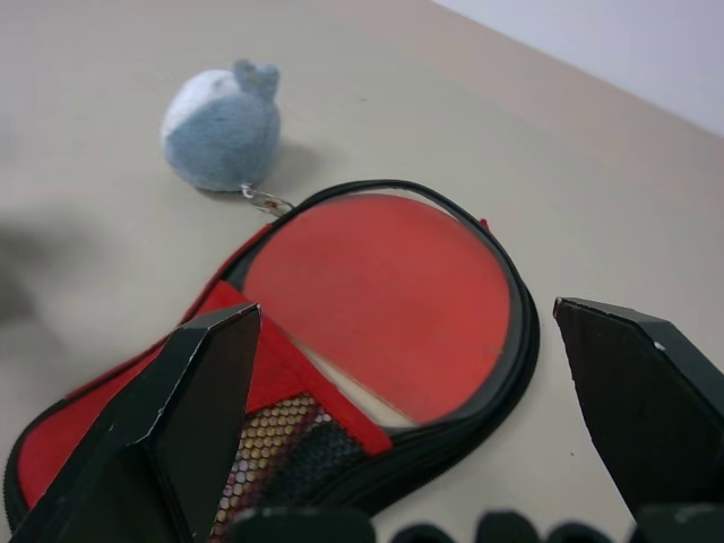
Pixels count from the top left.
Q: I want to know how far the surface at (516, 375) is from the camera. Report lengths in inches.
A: 9.6
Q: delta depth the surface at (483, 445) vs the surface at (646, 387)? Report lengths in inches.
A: 5.8
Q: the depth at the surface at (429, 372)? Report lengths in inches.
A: 9.4
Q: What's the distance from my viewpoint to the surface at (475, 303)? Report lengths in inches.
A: 10.7
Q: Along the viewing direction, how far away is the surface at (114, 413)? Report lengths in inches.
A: 2.4
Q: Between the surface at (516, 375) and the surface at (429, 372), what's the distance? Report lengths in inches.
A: 1.9
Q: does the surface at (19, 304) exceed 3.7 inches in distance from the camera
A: Yes
